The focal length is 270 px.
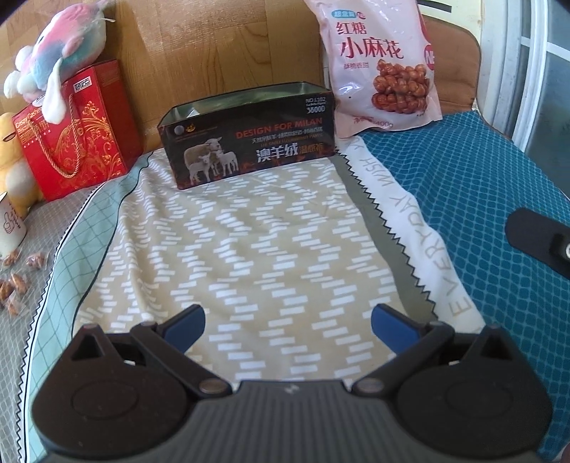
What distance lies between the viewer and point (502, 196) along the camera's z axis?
0.230 metres

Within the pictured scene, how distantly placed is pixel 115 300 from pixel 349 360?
191mm

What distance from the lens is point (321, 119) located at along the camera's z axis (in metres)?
0.286

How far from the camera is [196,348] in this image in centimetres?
15.9

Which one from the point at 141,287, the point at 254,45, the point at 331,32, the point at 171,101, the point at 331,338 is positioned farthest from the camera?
the point at 171,101

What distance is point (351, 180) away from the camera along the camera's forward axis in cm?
27.7

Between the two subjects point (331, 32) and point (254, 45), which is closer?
point (331, 32)

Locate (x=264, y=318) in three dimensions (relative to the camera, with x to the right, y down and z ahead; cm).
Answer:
(-1.8, 4.9, 17.1)

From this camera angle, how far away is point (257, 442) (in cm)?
4.1

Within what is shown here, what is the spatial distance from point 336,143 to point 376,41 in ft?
0.551

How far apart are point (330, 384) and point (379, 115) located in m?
0.373

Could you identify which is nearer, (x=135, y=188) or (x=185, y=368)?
(x=185, y=368)

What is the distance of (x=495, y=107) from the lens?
1.431 ft

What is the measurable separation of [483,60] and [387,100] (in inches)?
15.34

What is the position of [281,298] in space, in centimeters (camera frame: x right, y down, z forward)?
(-0.7, 3.7, 18.0)

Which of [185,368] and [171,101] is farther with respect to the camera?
[171,101]

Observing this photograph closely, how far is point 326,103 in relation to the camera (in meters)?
0.274

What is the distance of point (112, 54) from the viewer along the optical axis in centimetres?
29.5

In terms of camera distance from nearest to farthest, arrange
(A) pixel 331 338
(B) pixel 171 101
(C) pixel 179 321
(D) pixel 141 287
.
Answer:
(C) pixel 179 321 → (A) pixel 331 338 → (D) pixel 141 287 → (B) pixel 171 101

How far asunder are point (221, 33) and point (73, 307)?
0.438 metres

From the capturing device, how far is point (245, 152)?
0.949 ft

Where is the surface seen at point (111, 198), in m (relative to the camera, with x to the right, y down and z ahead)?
(-0.251, -0.065, 0.304)

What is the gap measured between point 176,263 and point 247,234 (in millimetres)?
67
